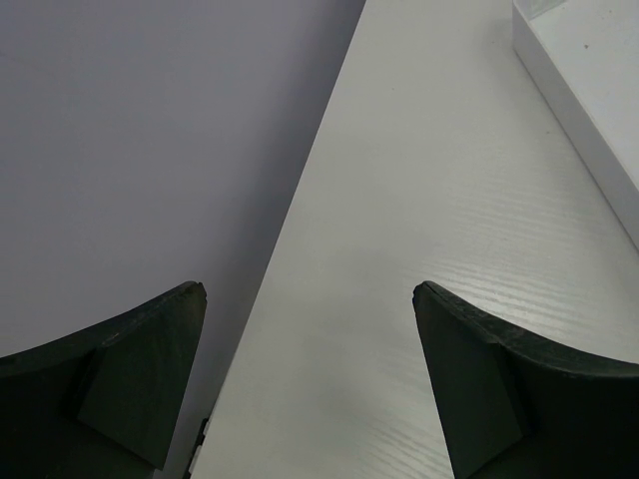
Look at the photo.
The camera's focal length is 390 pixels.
1. Which is the more faraway one, the spot at (355, 231) or the spot at (592, 194)?
1: the spot at (592, 194)
2: the spot at (355, 231)
2: the spot at (355, 231)
2. what is distance of the spot at (263, 97) to the camera
1: 15.0 centimetres
2: 55.6 centimetres
3: 107.1 centimetres
4: 28.9 centimetres
4: 28.9 centimetres
3. Where along the depth axis is the spot at (313, 252), counting from the camera?
1: 26.9 centimetres
2: 52.3 centimetres
1: 26.9 centimetres
4. How far into the scene is the spot at (463, 205), counting from the camera?
1: 23.3 centimetres
2: 97.2 centimetres
3: 47.6 centimetres
1: 23.3 centimetres
